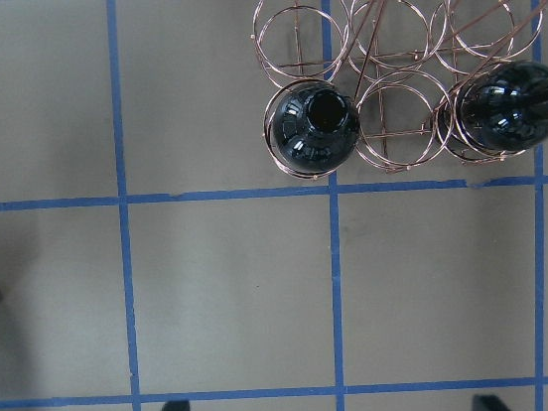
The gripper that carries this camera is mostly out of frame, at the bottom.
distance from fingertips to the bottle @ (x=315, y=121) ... 172 mm
